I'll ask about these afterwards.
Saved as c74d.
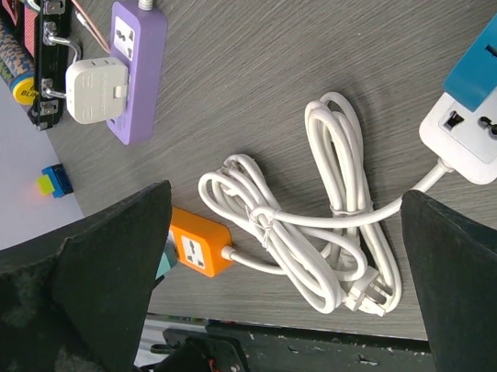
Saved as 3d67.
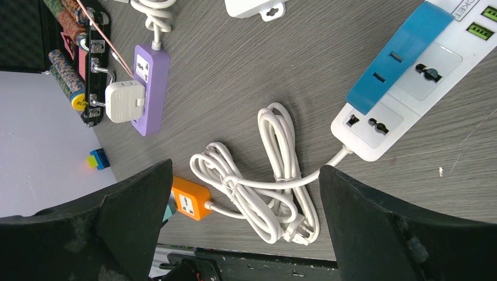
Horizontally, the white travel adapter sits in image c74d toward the left.
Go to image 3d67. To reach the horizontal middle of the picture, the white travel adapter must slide right.
